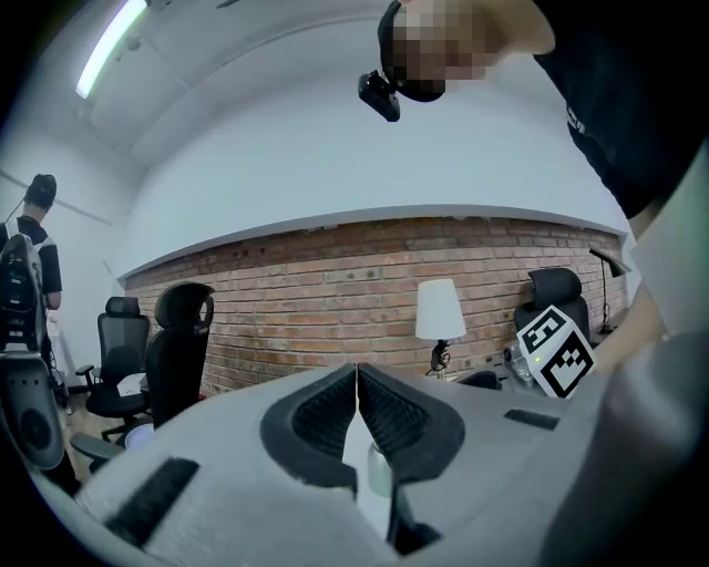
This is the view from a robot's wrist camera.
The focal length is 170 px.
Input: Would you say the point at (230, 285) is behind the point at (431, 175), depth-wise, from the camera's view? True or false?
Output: true
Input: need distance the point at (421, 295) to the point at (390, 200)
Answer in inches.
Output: 14.7 inches
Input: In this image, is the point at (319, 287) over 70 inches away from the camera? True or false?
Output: false
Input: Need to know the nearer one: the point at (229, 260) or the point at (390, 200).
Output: the point at (390, 200)
